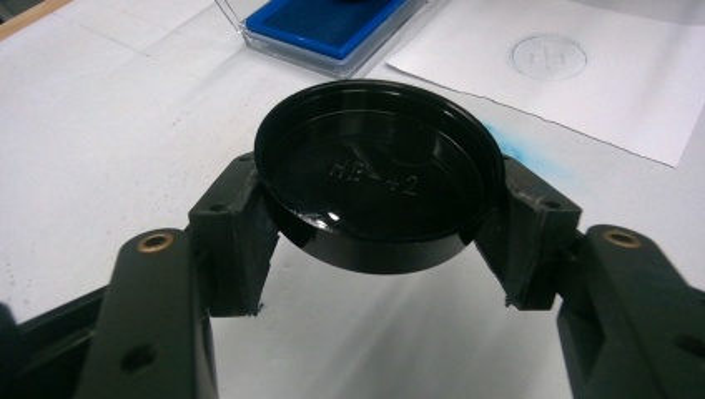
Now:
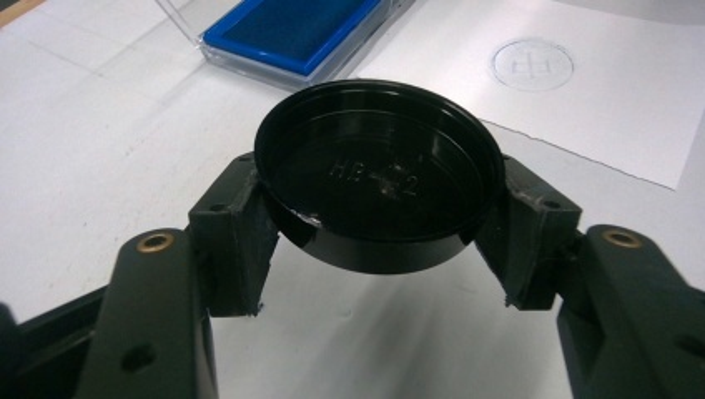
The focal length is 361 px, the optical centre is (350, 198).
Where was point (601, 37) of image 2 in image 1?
[613, 35]
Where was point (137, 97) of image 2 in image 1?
[182, 75]
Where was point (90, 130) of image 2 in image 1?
[139, 103]
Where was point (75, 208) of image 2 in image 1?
[128, 168]
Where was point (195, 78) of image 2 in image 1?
[236, 60]
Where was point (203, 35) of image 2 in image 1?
[245, 21]
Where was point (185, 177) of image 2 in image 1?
[228, 144]
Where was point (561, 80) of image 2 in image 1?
[574, 71]
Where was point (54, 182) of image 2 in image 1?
[108, 146]
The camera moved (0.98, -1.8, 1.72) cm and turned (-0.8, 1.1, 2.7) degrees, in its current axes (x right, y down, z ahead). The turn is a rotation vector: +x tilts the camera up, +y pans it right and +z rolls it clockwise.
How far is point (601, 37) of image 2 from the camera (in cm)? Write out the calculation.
Same point in image 1: (613, 35)
Lens distortion: small
With the camera's turn undone = (613, 35) rotated by (0.8, -1.1, -2.7) degrees = (596, 19)
Parallax in y = 19 - 37 = -18 px
Pixels from centre = 19 - 198 = -179 px
Depth = (focal length * move down - pixels from centre * move ahead) / parallax = (361 * (-1.8) - (-179) * 1.72) / (-18) = (-649.8 - (-307.88)) / (-18) = -341.92 / (-18) = 19.0 cm
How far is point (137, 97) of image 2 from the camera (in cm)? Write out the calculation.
Same point in image 1: (182, 75)
Lens distortion: small
With the camera's turn undone = (182, 75) rotated by (0.8, -1.1, -2.7) degrees = (167, 77)
Parallax in x = 167 - 137 = 30 px
Pixels from centre = 167 - 350 = -183 px
Depth = (focal length * move right - pixels from centre * move ahead) / parallax = (361 * 0.98 - (-183) * 1.72) / 30 = (353.78 - (-314.76)) / 30 = 668.54 / 30 = 22.3 cm
